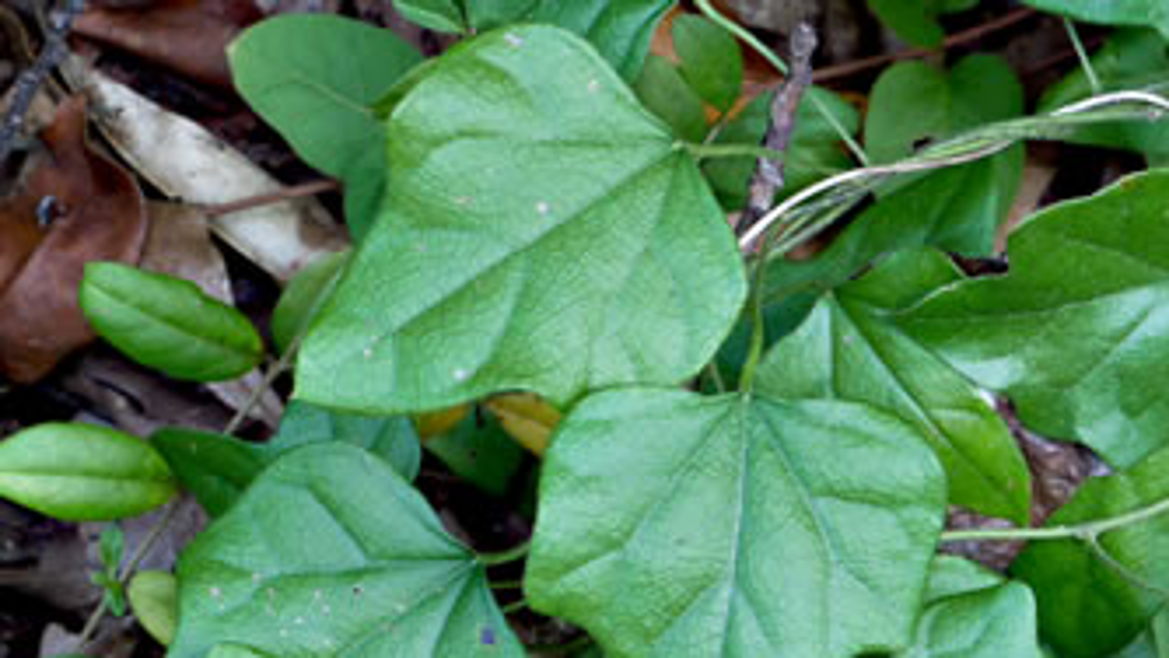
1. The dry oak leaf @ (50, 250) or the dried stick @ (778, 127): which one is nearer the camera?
The dried stick.
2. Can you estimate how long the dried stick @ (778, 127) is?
Around 3.0 cm.
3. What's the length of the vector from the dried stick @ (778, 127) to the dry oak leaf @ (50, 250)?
Around 13.3 cm.
